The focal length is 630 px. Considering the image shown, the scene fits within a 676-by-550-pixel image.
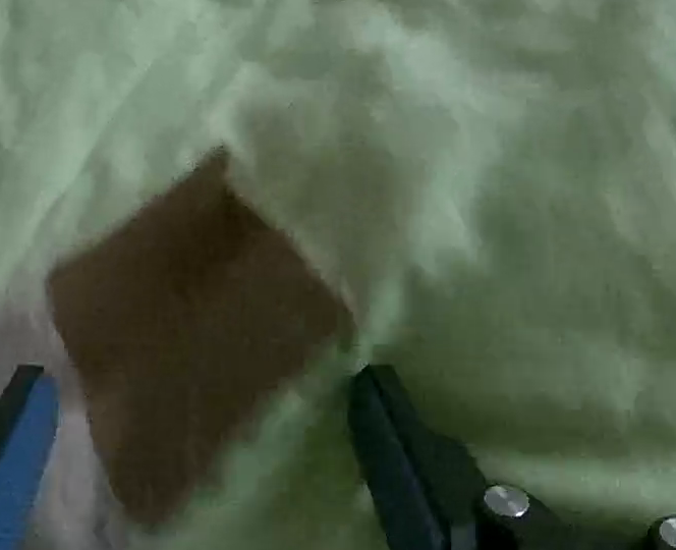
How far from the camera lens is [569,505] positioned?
0.10 metres

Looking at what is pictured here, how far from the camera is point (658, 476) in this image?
0.301 feet

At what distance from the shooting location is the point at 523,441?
0.10m

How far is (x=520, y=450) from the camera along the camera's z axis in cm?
10.4

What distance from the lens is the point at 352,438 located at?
0.11 metres

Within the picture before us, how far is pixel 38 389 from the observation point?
4.13 inches

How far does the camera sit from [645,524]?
0.292 ft

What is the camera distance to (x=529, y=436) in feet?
0.34

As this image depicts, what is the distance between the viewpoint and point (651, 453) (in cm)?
9.3
